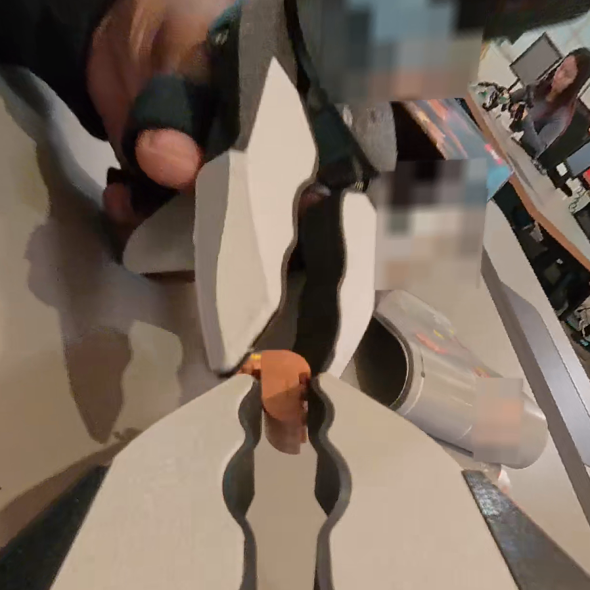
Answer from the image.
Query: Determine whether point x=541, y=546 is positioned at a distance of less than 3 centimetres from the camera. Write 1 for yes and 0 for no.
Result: 0
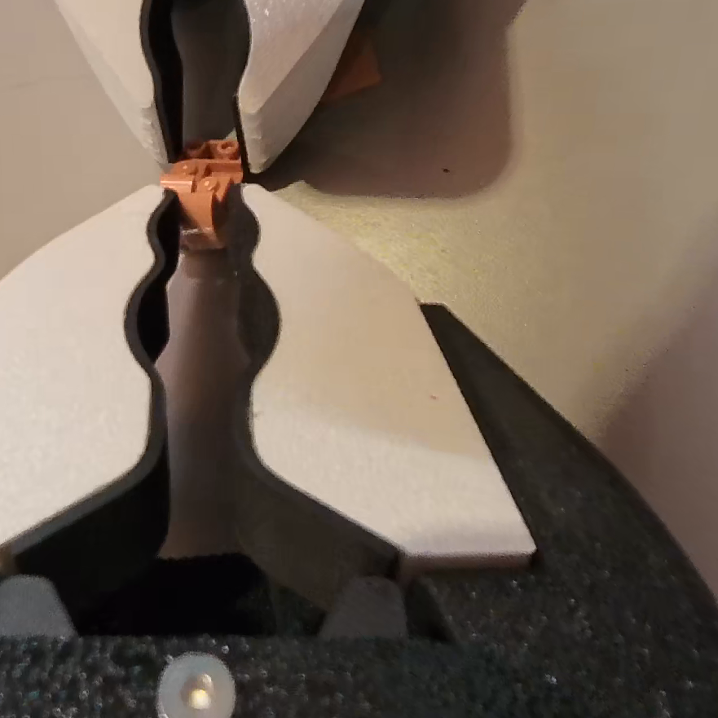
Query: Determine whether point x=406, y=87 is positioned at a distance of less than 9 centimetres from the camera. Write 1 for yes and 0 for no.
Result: 0
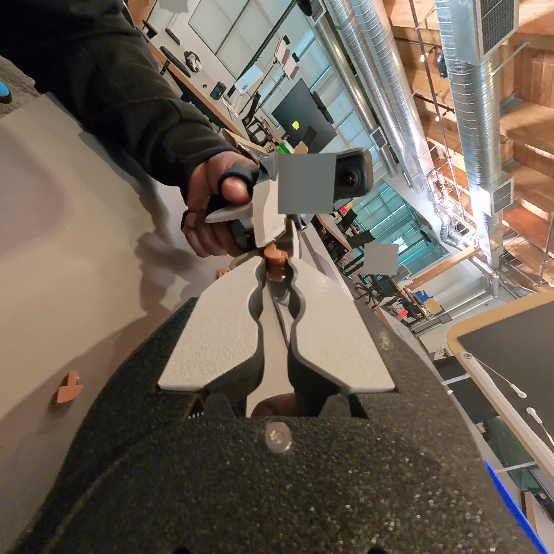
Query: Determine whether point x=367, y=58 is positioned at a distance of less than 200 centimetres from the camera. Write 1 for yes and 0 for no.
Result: 0
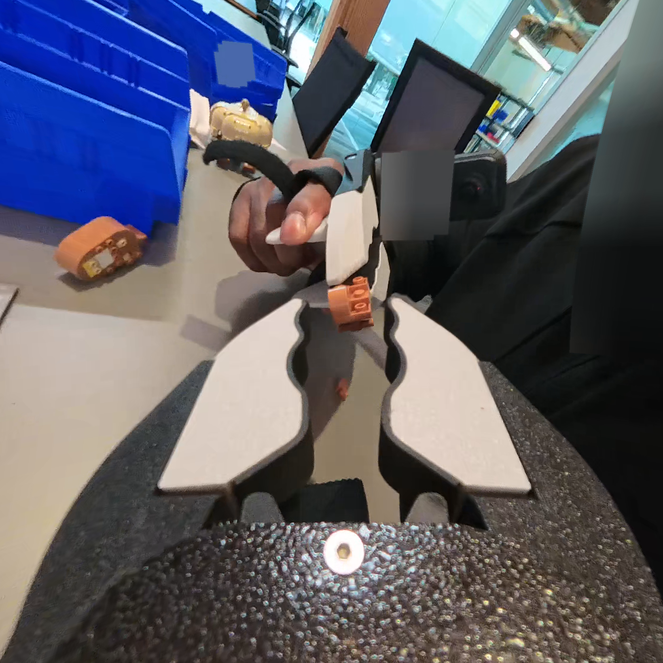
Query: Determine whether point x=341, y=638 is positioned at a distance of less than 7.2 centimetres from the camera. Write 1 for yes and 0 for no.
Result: 1
